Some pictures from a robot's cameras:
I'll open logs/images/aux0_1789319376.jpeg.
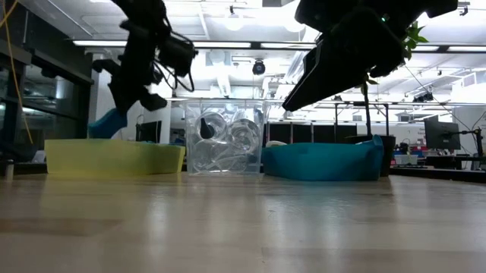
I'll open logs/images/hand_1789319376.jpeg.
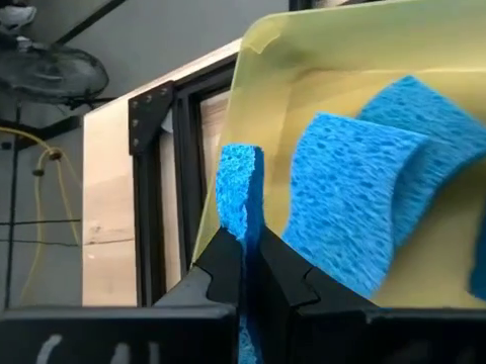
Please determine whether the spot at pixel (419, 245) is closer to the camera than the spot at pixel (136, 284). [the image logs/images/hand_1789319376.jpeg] yes
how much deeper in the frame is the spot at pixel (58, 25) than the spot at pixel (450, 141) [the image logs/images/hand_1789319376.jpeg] 1.971 m more distance.
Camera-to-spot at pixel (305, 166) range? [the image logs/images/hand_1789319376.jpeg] It's about 0.209 m away.
